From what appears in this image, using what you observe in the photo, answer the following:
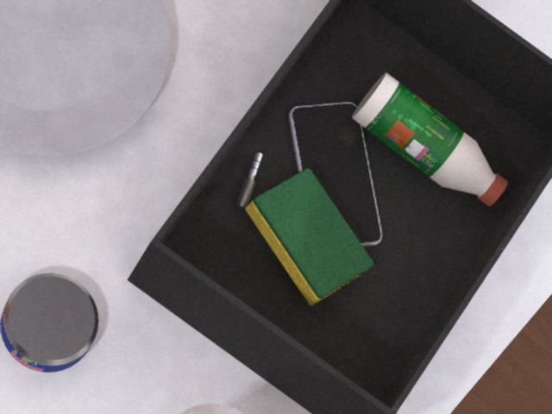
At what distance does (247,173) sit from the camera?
2069 millimetres

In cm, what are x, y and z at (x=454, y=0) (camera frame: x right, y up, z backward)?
(16.7, 19.3, -205.2)

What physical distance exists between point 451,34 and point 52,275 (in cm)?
45.5

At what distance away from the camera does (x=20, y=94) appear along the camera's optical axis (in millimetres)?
2040

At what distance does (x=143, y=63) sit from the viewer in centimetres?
206.6

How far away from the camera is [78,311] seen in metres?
1.958

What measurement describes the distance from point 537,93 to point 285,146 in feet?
0.809

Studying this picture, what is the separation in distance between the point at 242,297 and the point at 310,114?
0.193m

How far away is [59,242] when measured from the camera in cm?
201.0

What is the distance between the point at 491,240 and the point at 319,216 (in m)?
0.167

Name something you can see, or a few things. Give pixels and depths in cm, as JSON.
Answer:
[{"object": "phone", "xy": [338, 163], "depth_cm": 208.5}, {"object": "sponge", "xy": [309, 236], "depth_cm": 202.4}]

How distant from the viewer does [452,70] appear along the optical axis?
7.061ft

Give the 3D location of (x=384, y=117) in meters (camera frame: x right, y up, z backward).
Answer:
(0.102, 0.084, -2.061)

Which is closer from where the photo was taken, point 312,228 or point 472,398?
point 312,228

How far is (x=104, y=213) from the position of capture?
202.8cm

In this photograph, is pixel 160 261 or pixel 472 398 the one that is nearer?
pixel 160 261

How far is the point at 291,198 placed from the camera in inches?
80.00
